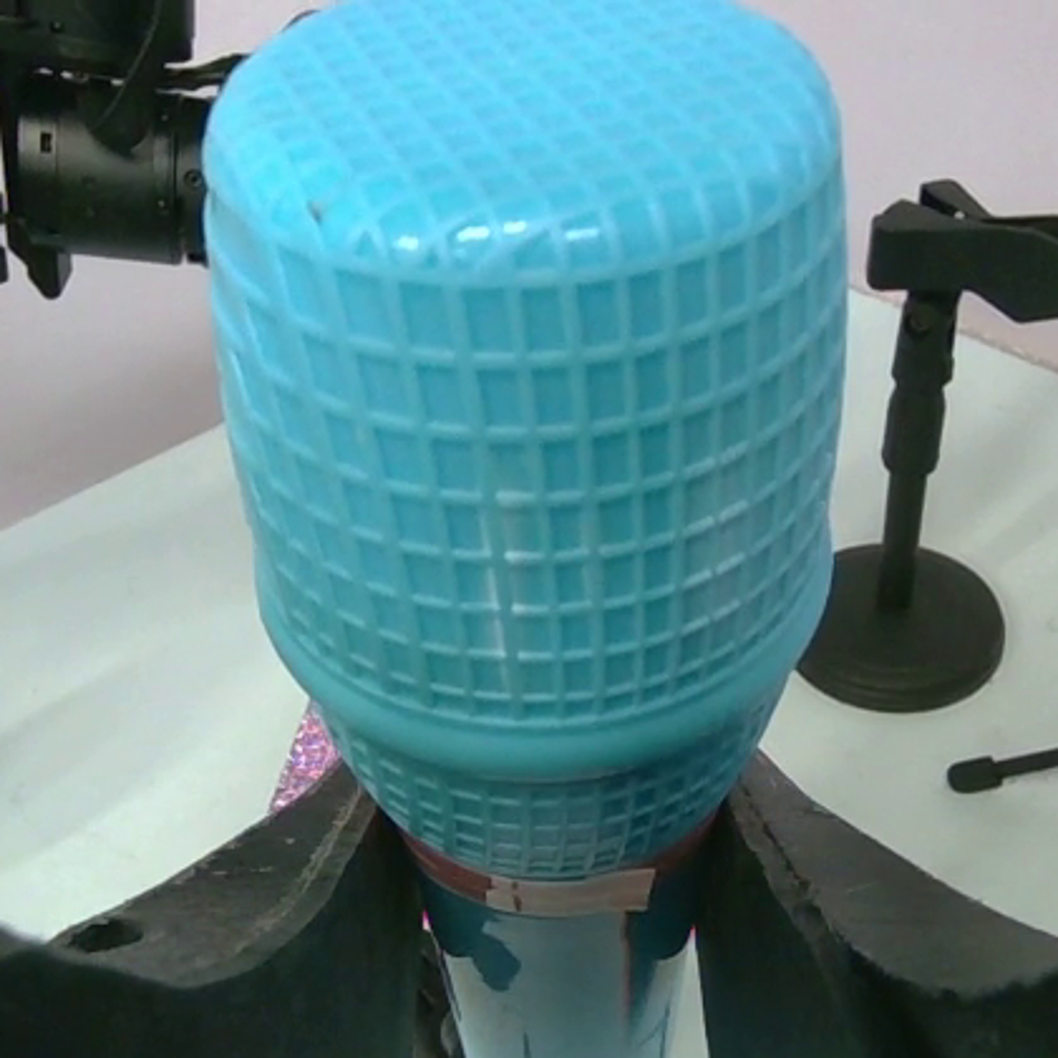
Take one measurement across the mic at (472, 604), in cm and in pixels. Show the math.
Actual size ≈ 4.1 cm
Endpoints: (260, 604), (822, 604)
Size in the image = 822 - 260 = 562 px
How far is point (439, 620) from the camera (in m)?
0.069
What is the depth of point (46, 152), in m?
0.333
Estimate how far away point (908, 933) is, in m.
0.074
